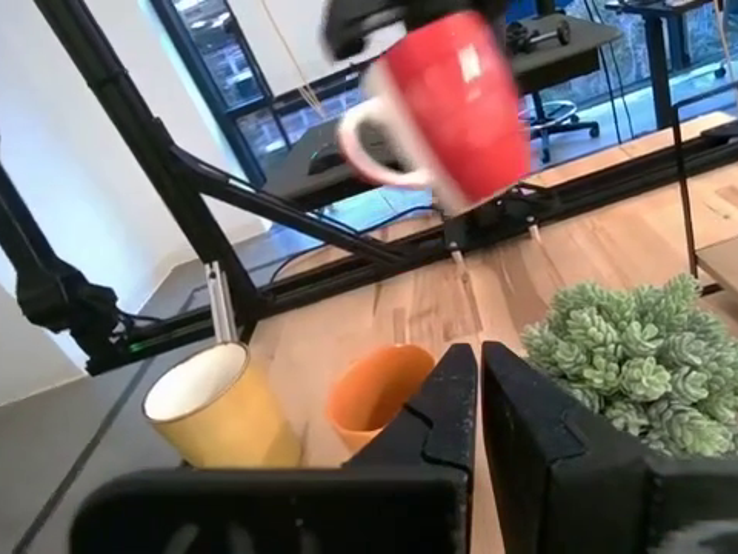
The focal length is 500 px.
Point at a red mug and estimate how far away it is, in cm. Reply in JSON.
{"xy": [442, 105], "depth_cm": 29.2}
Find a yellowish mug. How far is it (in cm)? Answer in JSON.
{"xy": [212, 408], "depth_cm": 37.5}
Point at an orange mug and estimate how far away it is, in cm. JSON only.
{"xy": [383, 377], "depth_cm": 39.4}
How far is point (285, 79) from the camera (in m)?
3.11
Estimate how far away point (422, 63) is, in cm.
28.8
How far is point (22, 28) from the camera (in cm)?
272.0
